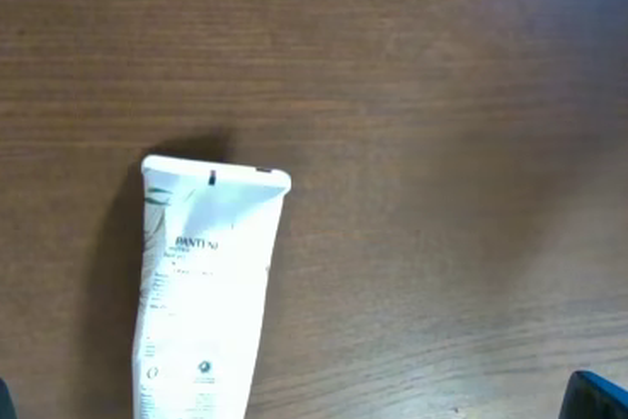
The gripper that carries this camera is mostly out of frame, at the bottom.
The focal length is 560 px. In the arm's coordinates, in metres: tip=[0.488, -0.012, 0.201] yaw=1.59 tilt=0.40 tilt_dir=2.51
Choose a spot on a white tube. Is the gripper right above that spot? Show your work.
White tube: pixel (213, 203)
Going straight down, the gripper lands at: (197, 230)
Offset right in the image: about 0.008 m
Offset up in the image: about 0.013 m
Image right, in the arm's axes = (cos(yaw), sin(yaw)) = (cos(1.59), sin(1.59)) = (-0.019, 1.000)
Image up, in the arm's axes = (-sin(yaw), cos(yaw)) = (-1.000, -0.019)
Move = offset right * image right + offset up * image up = 0.008 * (-0.019, 1.000) + 0.013 * (-1.000, -0.019) = (-0.013, 0.008) m
New position = tip + move = (0.488, -0.012) + (-0.013, 0.008) = (0.475, -0.004) m
Length of the move = sqrt((-0.013)^2 + 0.008^2) = 0.015 m
Lined up (within 0.02 m)? 0.015 < 0.02, so yes
